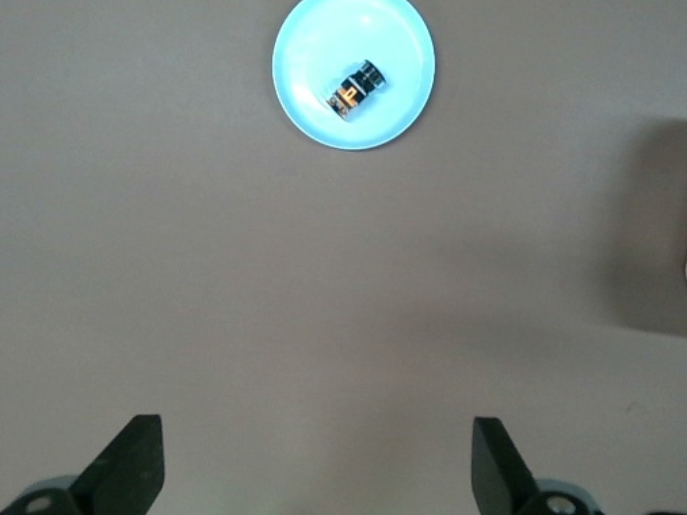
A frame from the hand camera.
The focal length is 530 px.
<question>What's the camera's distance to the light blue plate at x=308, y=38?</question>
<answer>Estimated at 603 millimeters.</answer>
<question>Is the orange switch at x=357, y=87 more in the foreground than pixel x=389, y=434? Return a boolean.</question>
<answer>True</answer>
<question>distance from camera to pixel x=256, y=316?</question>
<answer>The depth is 676 millimeters.</answer>
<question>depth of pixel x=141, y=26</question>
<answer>Its depth is about 617 millimeters.</answer>
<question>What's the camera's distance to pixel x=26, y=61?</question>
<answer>Maybe 633 millimeters.</answer>
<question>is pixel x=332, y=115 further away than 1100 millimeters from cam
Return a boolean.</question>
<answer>False</answer>
